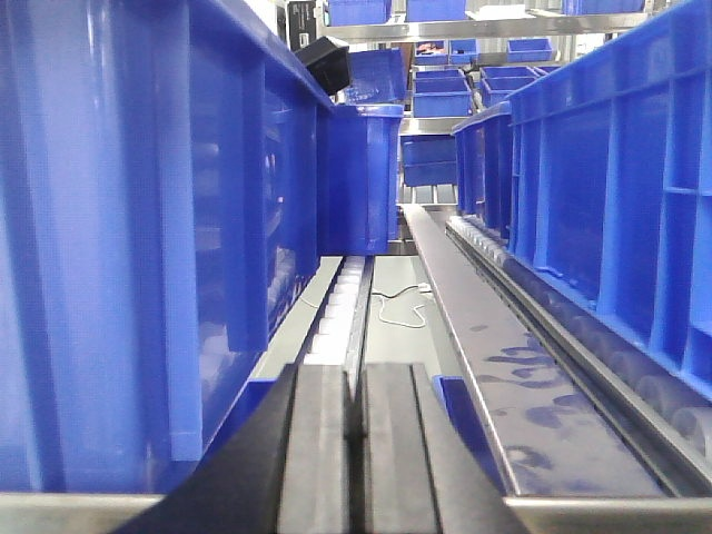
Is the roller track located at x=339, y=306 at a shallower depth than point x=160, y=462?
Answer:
No.
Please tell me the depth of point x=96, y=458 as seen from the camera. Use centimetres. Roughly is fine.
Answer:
18 cm.
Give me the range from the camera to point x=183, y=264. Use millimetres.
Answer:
185 mm.
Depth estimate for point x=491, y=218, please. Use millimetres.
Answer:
615 mm.
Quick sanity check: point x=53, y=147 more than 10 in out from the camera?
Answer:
No.
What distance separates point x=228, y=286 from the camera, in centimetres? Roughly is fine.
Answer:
24 cm.
